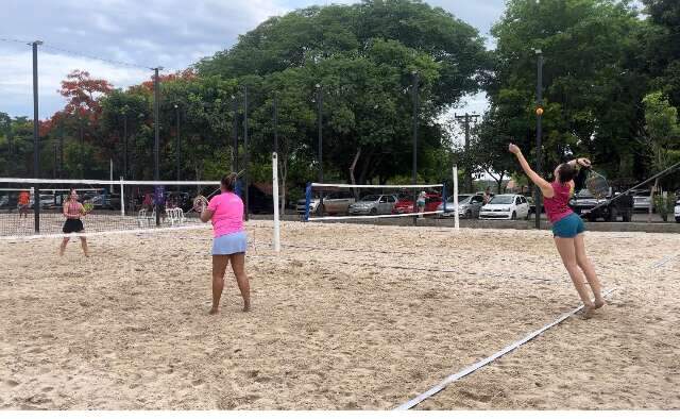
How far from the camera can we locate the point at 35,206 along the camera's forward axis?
18.9 m

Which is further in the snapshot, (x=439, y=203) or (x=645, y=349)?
(x=439, y=203)

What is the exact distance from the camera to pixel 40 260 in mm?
11859

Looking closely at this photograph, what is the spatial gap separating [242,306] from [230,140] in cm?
2875

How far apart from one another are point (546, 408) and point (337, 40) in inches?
1357

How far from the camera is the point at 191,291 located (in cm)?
812

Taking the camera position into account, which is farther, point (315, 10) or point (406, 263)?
point (315, 10)

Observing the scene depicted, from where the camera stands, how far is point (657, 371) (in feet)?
15.2

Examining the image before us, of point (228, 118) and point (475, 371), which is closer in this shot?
point (475, 371)

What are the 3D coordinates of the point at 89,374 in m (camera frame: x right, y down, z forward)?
(-1.85, 1.22, 4.60)

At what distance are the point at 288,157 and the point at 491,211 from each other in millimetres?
13376

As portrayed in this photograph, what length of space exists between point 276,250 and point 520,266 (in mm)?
4904

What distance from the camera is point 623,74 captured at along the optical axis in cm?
3309

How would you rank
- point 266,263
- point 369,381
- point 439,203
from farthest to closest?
point 439,203 → point 266,263 → point 369,381

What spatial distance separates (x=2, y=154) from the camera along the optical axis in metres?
57.3

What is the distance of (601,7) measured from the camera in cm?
3406

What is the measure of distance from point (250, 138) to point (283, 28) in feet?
32.1

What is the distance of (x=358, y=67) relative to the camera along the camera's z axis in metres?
33.0

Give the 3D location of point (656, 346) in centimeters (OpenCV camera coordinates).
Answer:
(272, 117, 536)

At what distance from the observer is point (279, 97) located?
107 ft

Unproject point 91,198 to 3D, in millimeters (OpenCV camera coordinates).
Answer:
(-9338, -420, 23469)

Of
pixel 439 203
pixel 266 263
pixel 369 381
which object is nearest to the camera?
pixel 369 381

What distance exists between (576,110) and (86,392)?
33366 millimetres
